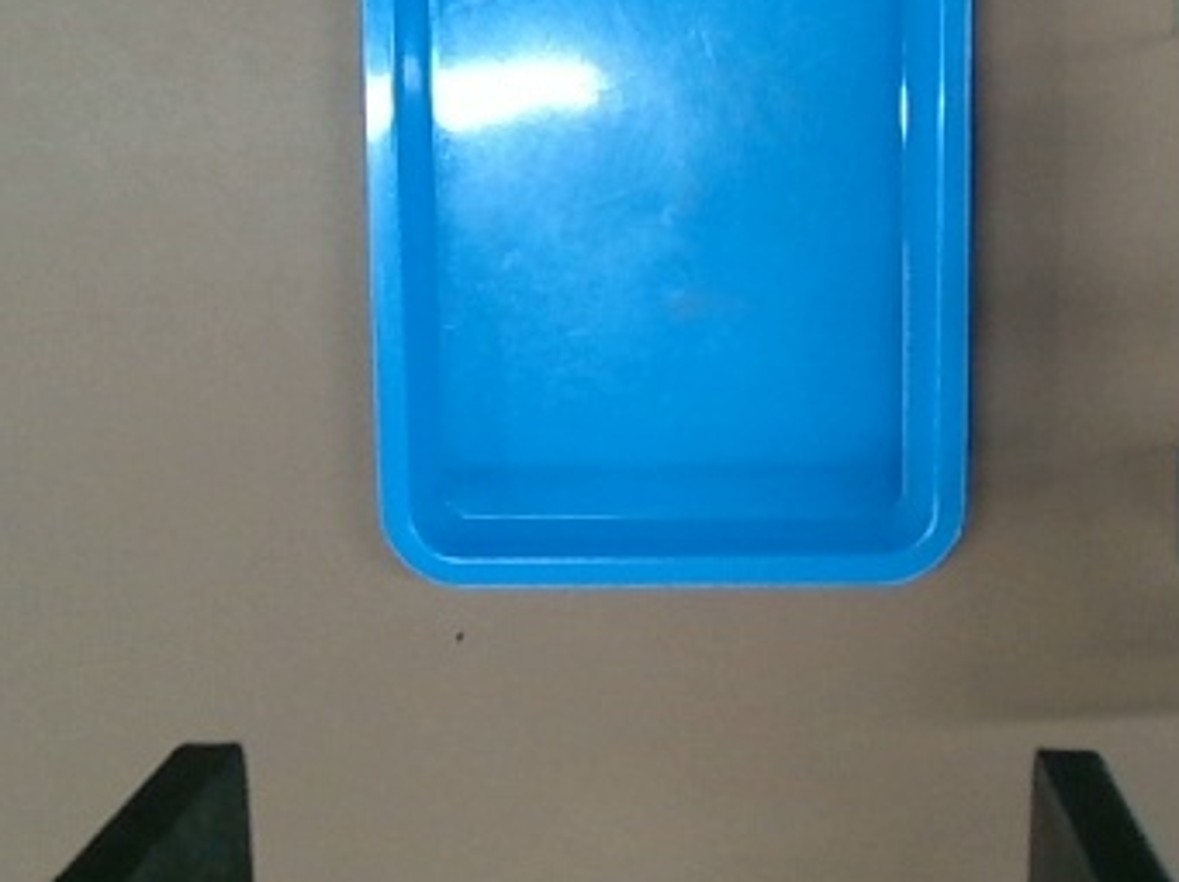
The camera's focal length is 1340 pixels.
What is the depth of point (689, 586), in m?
0.636
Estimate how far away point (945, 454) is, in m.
0.602
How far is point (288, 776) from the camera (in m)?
0.647
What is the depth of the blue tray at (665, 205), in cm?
59.2
